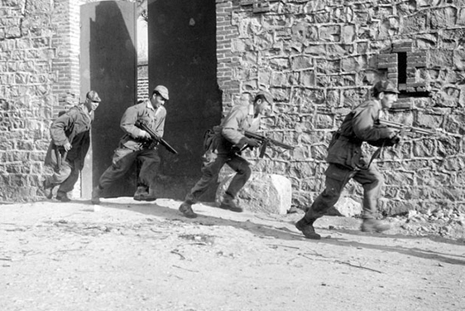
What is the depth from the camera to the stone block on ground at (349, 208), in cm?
856.2
